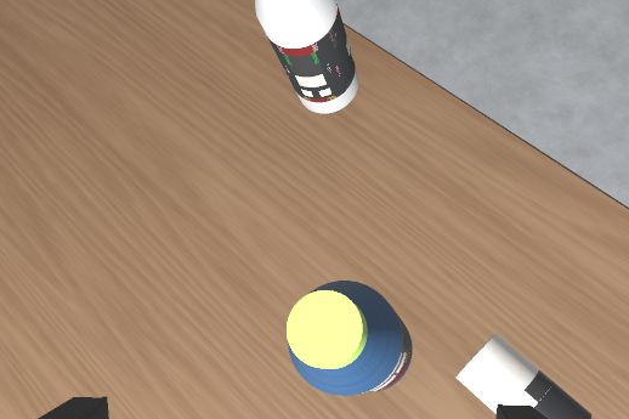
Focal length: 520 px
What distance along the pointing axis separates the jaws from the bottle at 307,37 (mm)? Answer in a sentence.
The gripper's remaining advance to be level with the bottle at 307,37 is 186 mm.
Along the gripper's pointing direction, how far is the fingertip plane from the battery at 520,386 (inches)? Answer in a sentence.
Along the tool axis, the battery at 520,386 sits beyond the tool tip by 5.1 in.
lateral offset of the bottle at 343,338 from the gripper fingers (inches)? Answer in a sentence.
Measured sideways from the fingers, the position of the bottle at 343,338 is 0.5 in to the right.
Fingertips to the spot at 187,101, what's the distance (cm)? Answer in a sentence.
Measured at the fingertips, my distance to the spot at 187,101 is 31.8 cm.
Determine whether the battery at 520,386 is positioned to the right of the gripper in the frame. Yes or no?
Yes.
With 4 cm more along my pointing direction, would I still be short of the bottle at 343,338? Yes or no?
Yes.
